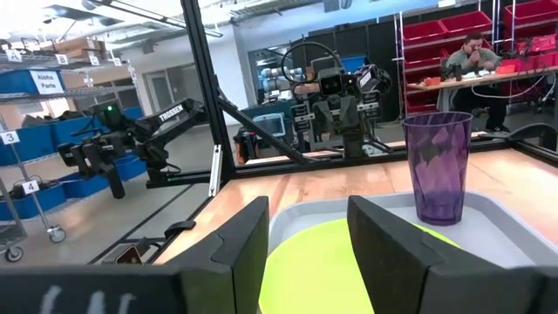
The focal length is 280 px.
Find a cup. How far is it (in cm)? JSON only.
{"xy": [437, 131], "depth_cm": 38.7}
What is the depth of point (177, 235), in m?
0.531
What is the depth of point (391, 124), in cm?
453.0
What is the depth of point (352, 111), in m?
0.559
